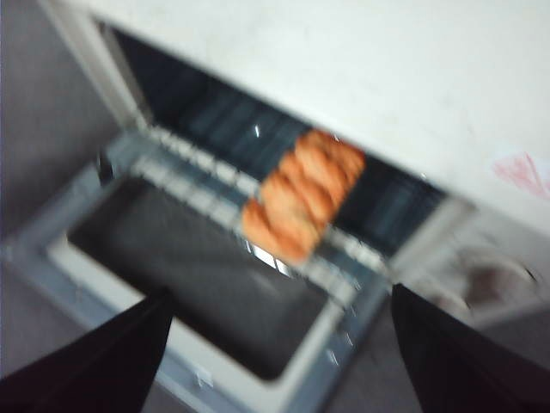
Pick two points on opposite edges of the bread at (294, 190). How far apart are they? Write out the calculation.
Actual span ≈ 5.5 cm
Edges: (268, 174), (335, 214)
Span in the image = sqrt((335 - 268)^2 + (214 - 174)^2) = 78 px
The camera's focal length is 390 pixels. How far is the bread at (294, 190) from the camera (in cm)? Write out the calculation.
Depth = focal length * actual span / span in the image = 390 * 5.5 / 78 = 27.5 cm
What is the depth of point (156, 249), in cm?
36.6
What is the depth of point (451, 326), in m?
0.093
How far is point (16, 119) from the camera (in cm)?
43.1
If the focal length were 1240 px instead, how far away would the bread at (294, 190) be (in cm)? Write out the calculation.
Depth = focal length * actual span / span in the image = 1240 * 5.5 / 78 = 87.4 cm
